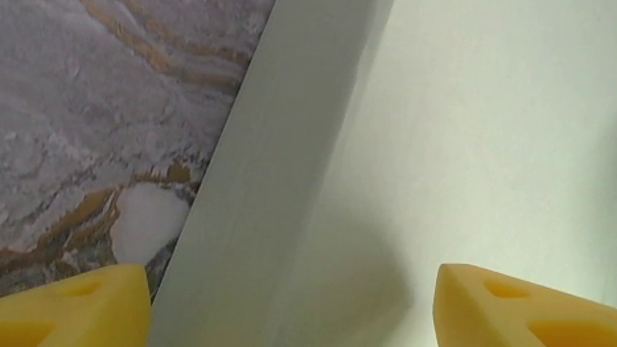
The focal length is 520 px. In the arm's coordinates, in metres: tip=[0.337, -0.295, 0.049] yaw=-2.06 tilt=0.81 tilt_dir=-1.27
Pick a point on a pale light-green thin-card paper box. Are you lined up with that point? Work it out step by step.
Pale light-green thin-card paper box: pixel (457, 98)
Going straight down, the gripper lands at: (291, 293)
Error right in the picture ≈ 0.035 m
Error up in the picture ≈ 0.037 m
Picture right, in the arm's axes = (cos(yaw), sin(yaw)) = (cos(-2.06), sin(-2.06)) = (-0.470, -0.883)
Picture up, in the arm's axes = (-sin(yaw), cos(yaw)) = (0.883, -0.470)
Move = error right × picture right + error up × picture up = 0.035 × (-0.470, -0.883) + 0.037 × (0.883, -0.470) = (0.016, -0.048) m
Target = tip + move = (0.337, -0.295) + (0.016, -0.048) = (0.353, -0.343) m
Length of the move = √(0.016² + (-0.048)²) = 0.051 m
Lined up (within 0.02 m)? 0.051 ≥ 0.02, so no
